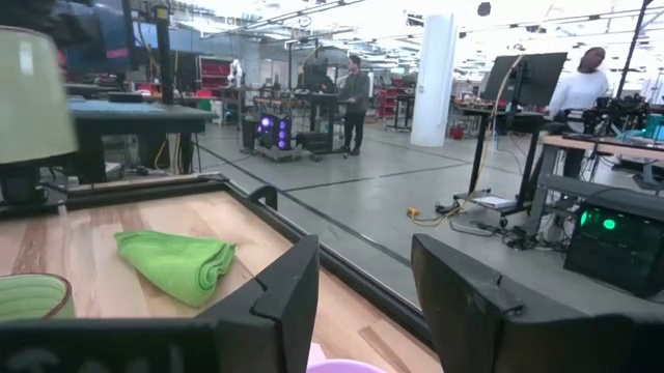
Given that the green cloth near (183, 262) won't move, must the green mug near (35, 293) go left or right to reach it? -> right
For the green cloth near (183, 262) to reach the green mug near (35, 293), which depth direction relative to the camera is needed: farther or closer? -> closer
